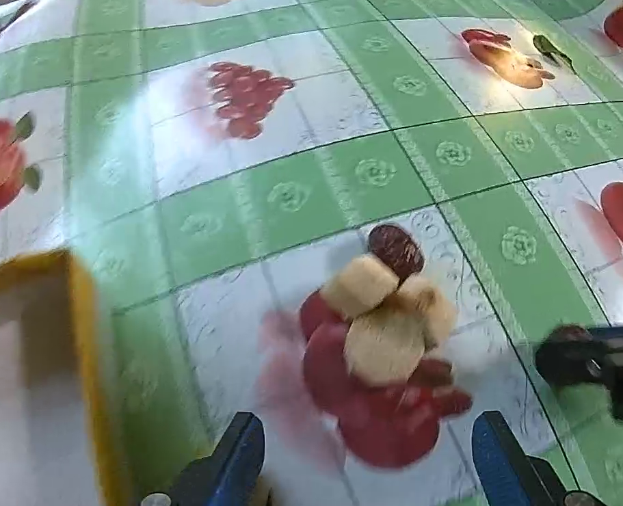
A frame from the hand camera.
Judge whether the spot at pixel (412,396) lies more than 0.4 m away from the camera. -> No.
